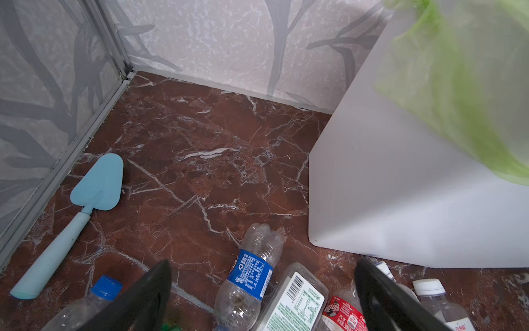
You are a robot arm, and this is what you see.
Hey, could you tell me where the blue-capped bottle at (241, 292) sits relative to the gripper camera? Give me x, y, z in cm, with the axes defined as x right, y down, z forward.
(-2.9, 15.6, 24.2)
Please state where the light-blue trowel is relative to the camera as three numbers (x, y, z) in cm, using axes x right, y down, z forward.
(-27.6, 4.2, 30.6)
